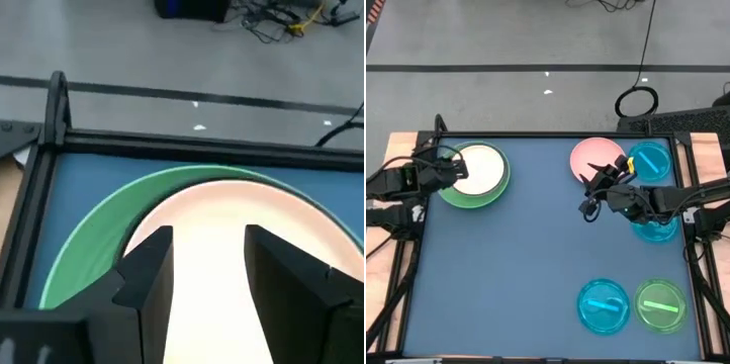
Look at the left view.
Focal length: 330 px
Teleop check — nudging the hand 18cm forward, would it still be short of the cream plate at pixel <203, 218>? Write 1 for yes and 0 for no.
Answer: 0
